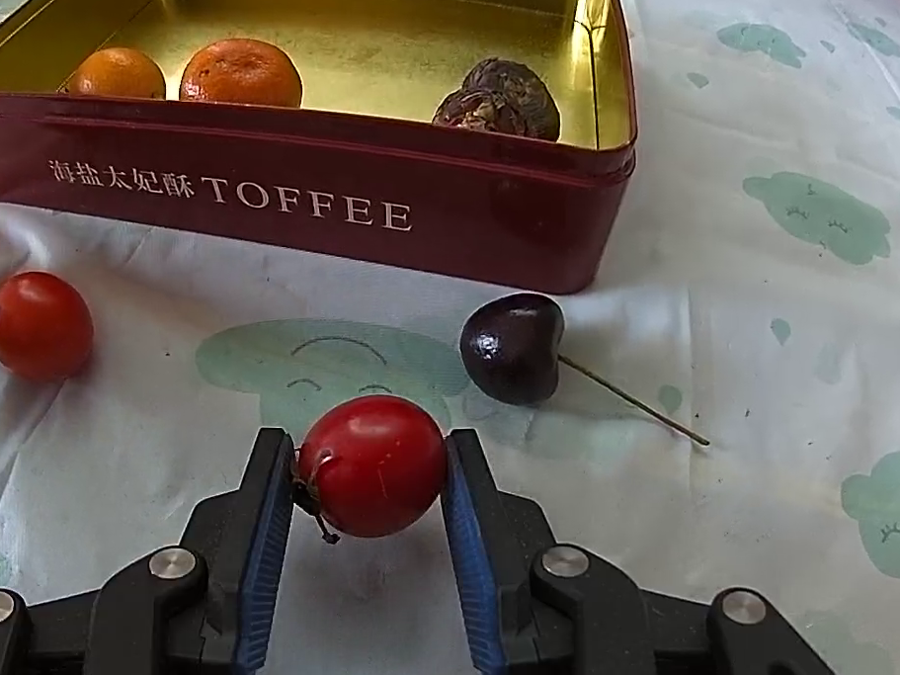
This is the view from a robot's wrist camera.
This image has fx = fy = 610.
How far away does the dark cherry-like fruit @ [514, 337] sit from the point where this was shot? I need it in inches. approximately 5.5 inches
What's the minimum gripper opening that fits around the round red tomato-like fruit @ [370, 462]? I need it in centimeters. approximately 2.7 centimeters
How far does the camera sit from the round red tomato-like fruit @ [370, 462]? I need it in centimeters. approximately 10.6 centimeters
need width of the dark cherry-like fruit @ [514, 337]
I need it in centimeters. approximately 2.4 centimeters
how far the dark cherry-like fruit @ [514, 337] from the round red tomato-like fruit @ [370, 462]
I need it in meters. approximately 0.052 meters
